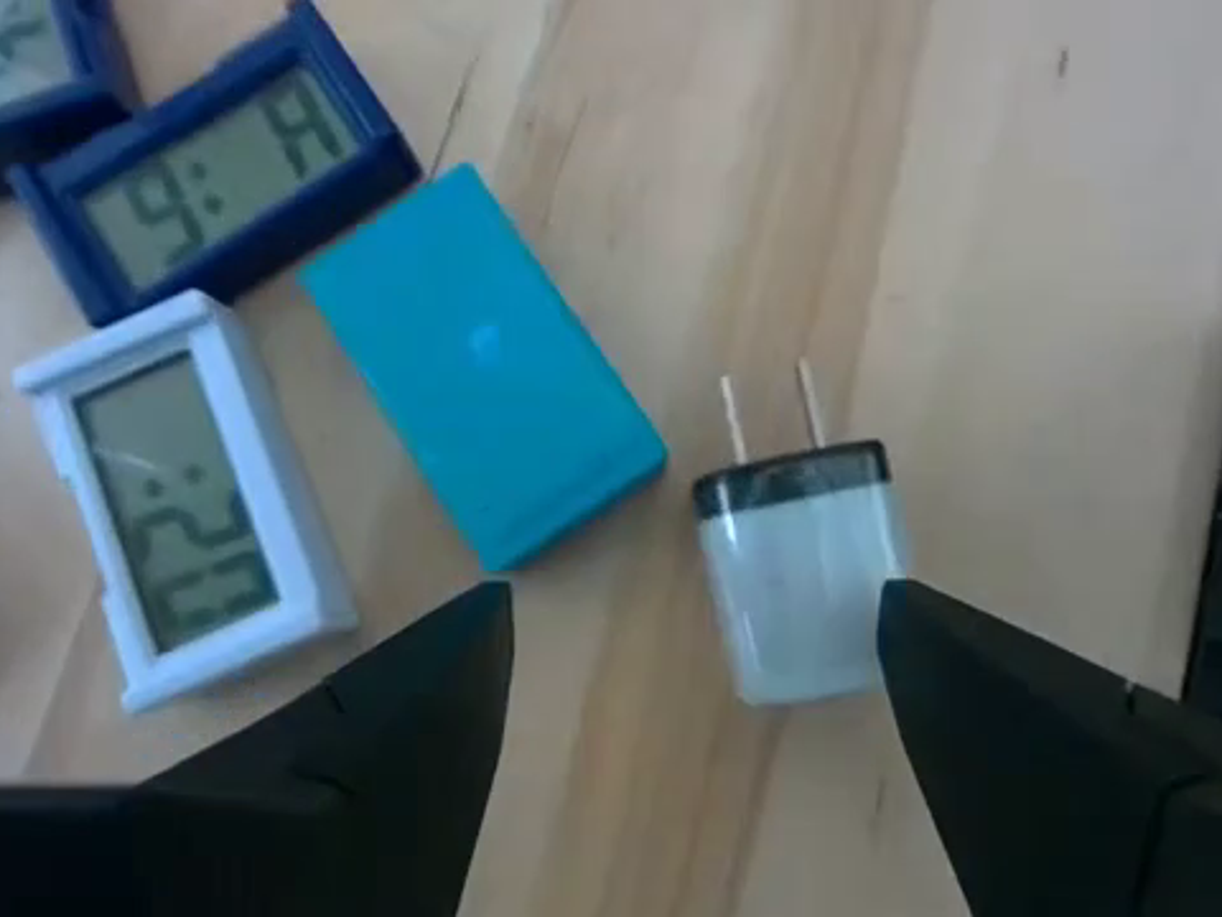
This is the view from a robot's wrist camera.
how long is the white little clock actually, not in the image
(in meters) Just the number.
0.062
depth from camera for the white plug charger
(in meters) Just the number.
0.117
Give the depth of the teal block relative to the camera. (in meters) Just the number.
0.134
